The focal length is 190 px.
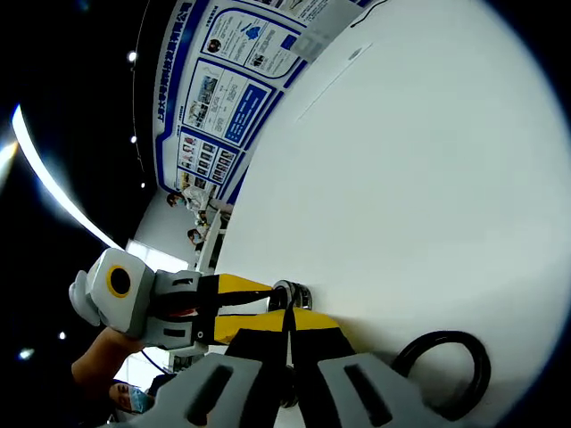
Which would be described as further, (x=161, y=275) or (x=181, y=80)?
(x=181, y=80)

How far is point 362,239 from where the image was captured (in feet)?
0.376

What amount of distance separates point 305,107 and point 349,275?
405 mm

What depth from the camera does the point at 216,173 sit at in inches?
128.86

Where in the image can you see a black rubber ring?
(443, 371)

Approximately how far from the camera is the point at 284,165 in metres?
0.342

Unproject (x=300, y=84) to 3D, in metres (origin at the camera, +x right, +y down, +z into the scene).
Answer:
(0.048, -0.601, 0.672)

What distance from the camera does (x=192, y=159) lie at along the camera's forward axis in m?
2.954

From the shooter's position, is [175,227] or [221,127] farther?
[175,227]

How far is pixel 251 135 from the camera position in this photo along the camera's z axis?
97.97 inches

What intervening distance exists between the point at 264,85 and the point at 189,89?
101.4 cm

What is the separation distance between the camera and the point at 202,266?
189.1cm

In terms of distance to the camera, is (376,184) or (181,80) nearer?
(376,184)

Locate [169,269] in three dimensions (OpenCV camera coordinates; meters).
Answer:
(-2.587, 1.064, 3.414)

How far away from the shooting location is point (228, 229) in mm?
673

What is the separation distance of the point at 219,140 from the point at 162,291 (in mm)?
2929

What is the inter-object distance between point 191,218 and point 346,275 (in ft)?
14.768

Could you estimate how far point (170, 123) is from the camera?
2235 mm
